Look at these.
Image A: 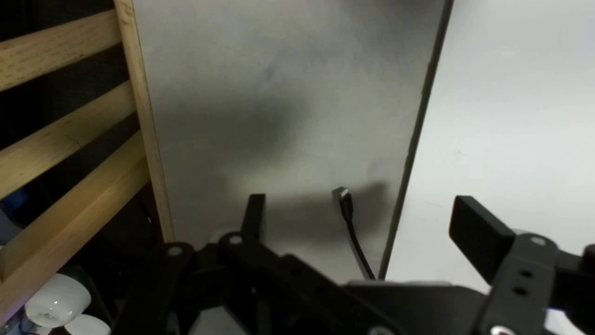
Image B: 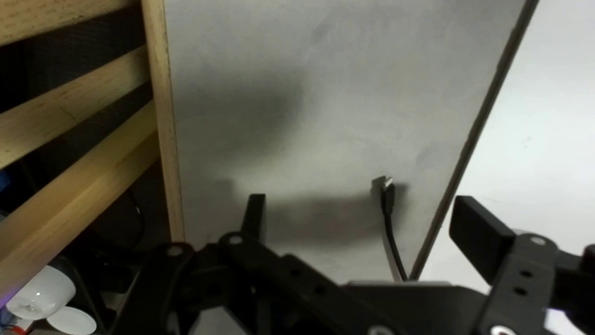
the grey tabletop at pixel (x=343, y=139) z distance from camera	18.1 cm
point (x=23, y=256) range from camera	21.1 cm
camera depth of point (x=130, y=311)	8.3 cm
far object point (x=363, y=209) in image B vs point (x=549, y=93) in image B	point (x=363, y=209) in image B
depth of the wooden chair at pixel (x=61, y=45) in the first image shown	25.1 cm
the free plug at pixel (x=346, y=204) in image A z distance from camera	22.1 cm
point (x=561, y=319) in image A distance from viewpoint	27.3 cm
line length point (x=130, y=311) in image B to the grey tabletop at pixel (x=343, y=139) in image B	12.7 cm
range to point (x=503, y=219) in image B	19.9 cm
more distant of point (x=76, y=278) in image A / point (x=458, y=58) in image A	point (x=76, y=278) in image A
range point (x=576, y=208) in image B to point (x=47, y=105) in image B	32.2 cm
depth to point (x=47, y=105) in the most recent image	21.7 cm
